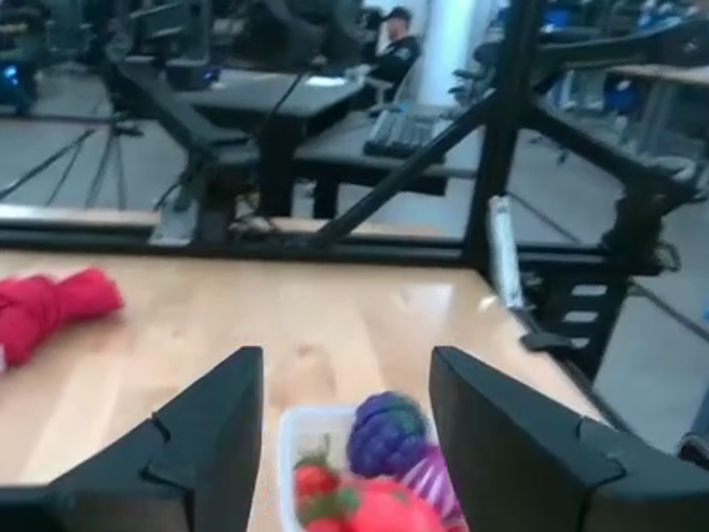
Q1. How far does point (494,324) lie from the point of view of this shot? [centimetres] No need to be exact. Number only.
A1. 69

Q2. Depth reading at point (329,445)? [centimetres] No need to be exact. Number only.
A2. 39

Q3. Measure how far point (362,470) and point (155,271) are from each other. [centimetres] No need to be exact. Number only.
A3. 44

Q4. Work out how far point (205,298) is from the camera's viewpoint. [centimetres] No need to be exact. Number only.
A4. 65

Q5. From this vantage point, how far off is point (367,303)? [centimetres] No need to be exact. Number only.
A5. 69

Q6. Which is closer to the camera if you compare point (503,35) and point (362,470)?
A6. point (362,470)

Q7. Any idea how far point (494,324) is from point (329,445)? [centimetres] No need to be exact. Number only.
A7. 35

